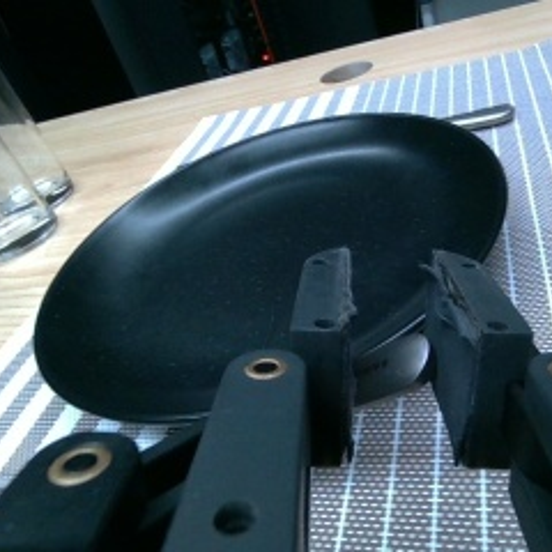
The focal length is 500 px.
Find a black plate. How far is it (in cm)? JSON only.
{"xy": [171, 293], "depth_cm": 23.7}
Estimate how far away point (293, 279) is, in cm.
22.1
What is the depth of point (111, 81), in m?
1.412
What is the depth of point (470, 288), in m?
0.089
